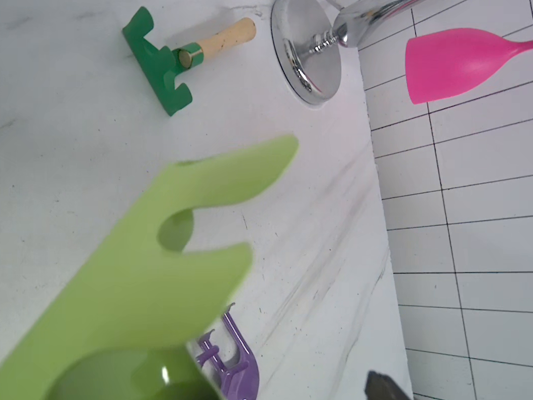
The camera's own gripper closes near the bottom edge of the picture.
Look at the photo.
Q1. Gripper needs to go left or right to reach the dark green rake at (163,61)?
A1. left

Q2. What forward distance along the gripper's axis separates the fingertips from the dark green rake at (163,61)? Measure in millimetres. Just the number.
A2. 232

